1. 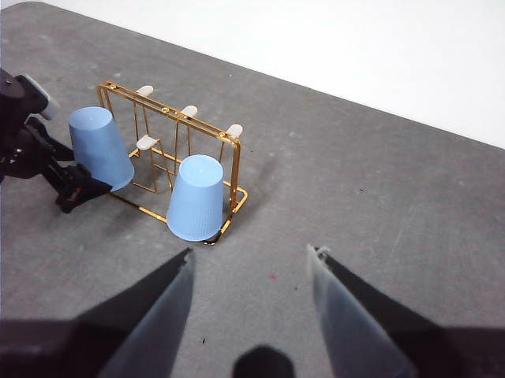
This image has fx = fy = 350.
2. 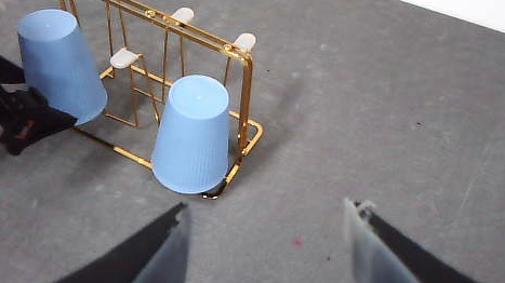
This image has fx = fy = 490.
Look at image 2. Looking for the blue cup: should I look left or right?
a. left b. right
a
